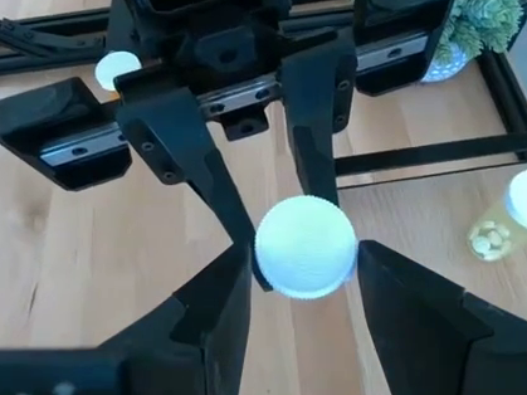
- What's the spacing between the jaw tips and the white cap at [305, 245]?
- Roughly 0.2 in
